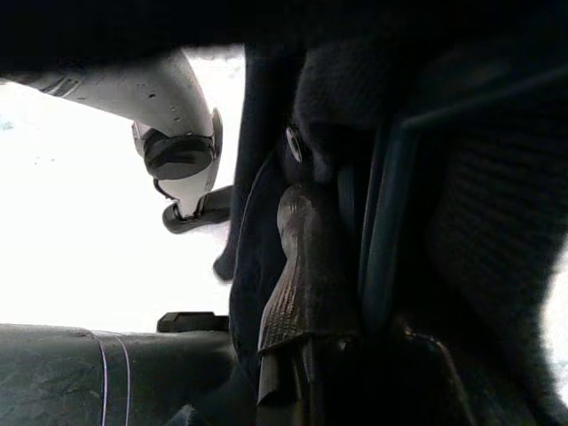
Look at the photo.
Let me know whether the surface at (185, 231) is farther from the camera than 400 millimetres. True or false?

true

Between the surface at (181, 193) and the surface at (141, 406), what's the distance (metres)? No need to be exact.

approximately 0.32 metres

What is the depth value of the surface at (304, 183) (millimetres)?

approximately 98 millimetres

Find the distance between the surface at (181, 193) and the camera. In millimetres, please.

approximately 478 millimetres

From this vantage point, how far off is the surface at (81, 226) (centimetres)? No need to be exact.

approximately 69 centimetres

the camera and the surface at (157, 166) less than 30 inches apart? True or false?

true

